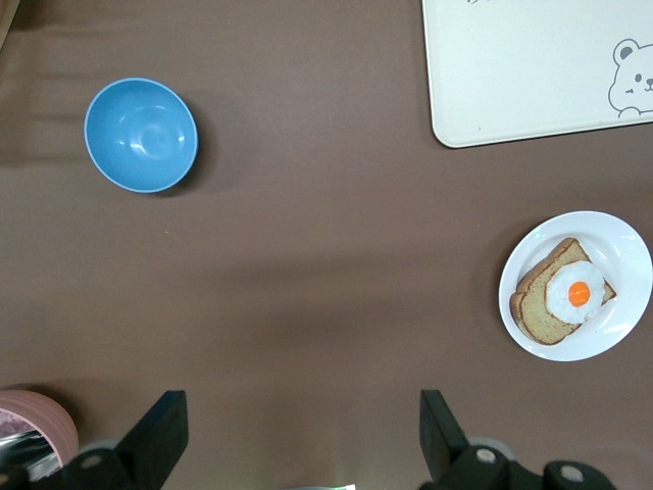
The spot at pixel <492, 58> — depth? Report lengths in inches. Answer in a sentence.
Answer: The spot at pixel <492, 58> has a depth from the camera of 20.4 inches.
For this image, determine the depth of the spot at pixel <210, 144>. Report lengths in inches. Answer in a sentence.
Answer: Judging by eye, the spot at pixel <210, 144> is 20.9 inches from the camera.
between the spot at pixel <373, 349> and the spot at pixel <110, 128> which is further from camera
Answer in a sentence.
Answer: Checking the spot at pixel <373, 349> against the spot at pixel <110, 128>, the farther from the camera turns out to be the spot at pixel <373, 349>.
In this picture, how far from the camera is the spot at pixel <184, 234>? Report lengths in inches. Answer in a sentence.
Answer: Relative to the camera, the spot at pixel <184, 234> sits at a depth of 21.7 inches.
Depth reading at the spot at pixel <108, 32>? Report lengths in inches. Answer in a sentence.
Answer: The estimated depth of the spot at pixel <108, 32> from the camera is 19.7 inches.
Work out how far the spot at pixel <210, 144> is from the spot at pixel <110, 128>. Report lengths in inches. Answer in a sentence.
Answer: The distance from the spot at pixel <210, 144> to the spot at pixel <110, 128> is 4.8 inches.
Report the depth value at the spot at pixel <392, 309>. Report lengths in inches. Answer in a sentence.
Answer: The spot at pixel <392, 309> lies at roughly 23.0 inches from the camera.
